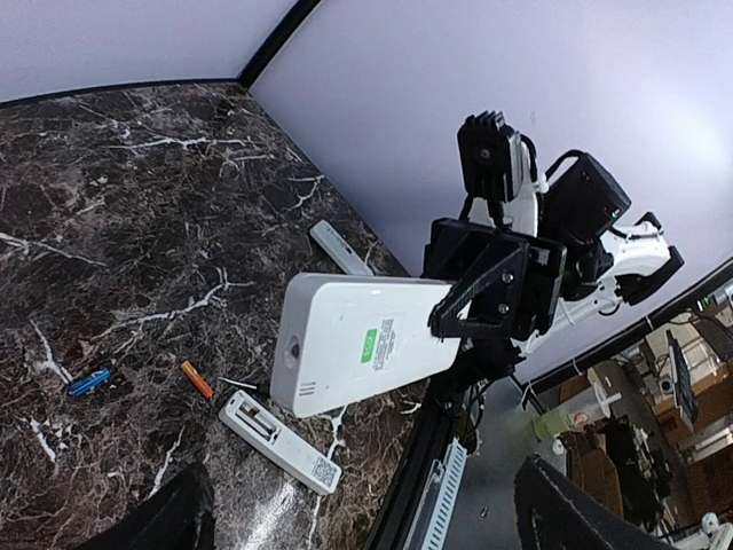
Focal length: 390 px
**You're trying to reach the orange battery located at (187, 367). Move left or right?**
left

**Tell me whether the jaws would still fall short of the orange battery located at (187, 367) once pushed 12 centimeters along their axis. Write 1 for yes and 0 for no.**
1

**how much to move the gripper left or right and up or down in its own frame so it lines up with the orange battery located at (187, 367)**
left: 17.4 centimeters and down: 14.3 centimeters

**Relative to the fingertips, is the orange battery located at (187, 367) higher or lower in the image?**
higher

